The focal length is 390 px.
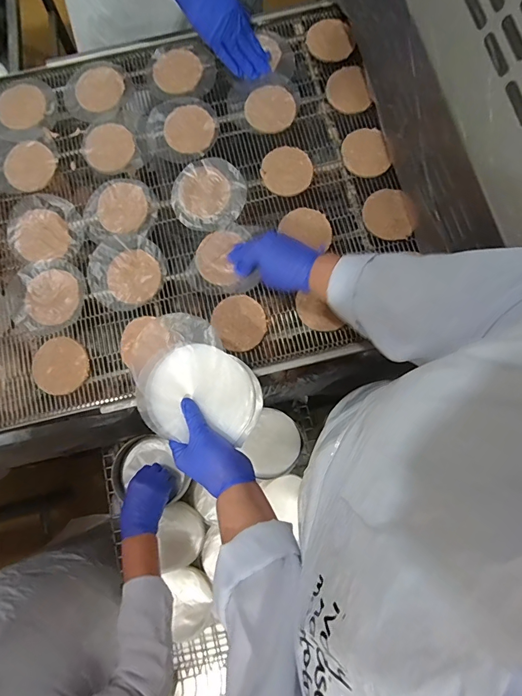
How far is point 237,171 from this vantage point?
635 millimetres

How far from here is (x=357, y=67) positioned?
67.0 cm

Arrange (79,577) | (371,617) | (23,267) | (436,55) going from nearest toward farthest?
1. (371,617)
2. (436,55)
3. (23,267)
4. (79,577)

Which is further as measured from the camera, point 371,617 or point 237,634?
point 237,634

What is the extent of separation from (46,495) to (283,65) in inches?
59.20

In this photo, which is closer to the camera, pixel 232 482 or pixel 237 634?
pixel 237 634

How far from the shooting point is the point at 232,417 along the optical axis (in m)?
0.481

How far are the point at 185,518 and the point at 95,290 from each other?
49.2 centimetres

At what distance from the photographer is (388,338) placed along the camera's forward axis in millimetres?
438

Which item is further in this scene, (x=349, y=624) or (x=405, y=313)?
(x=405, y=313)

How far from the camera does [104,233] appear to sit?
63.1 cm

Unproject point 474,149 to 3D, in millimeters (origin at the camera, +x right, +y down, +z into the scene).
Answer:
(228, -212, 419)

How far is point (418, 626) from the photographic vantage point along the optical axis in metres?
0.142

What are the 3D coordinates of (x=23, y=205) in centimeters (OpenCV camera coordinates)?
(-38.4, -23.0, 63.5)

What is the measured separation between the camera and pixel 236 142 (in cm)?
66.6

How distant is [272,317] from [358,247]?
17.9cm

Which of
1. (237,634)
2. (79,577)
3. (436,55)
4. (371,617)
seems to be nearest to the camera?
(371,617)

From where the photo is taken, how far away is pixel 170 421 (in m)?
0.499

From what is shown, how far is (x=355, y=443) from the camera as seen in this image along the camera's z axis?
0.914 ft

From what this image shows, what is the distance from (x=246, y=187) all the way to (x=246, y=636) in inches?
23.08

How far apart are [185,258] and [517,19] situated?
476 mm

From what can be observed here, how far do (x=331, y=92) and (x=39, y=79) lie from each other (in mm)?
511

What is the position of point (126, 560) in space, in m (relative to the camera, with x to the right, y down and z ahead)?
(-0.226, 0.356, 0.658)
